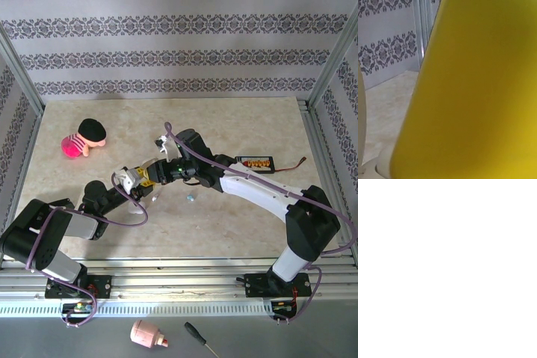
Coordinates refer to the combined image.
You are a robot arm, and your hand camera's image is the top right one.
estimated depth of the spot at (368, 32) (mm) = 723
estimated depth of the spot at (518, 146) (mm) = 42
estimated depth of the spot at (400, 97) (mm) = 670
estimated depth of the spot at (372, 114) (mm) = 589
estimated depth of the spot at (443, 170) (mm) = 46
